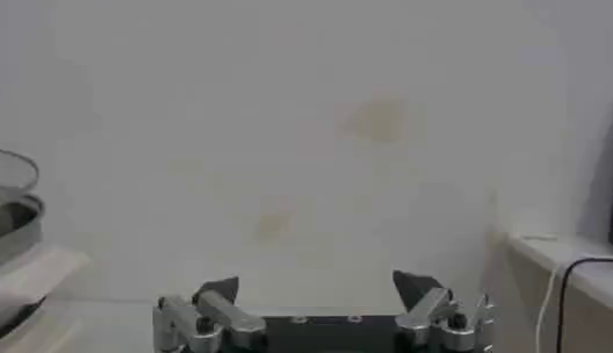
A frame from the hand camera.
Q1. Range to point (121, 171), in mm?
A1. 563 millimetres.

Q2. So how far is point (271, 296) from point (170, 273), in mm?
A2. 167 millimetres.

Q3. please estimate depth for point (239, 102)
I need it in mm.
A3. 567 millimetres.

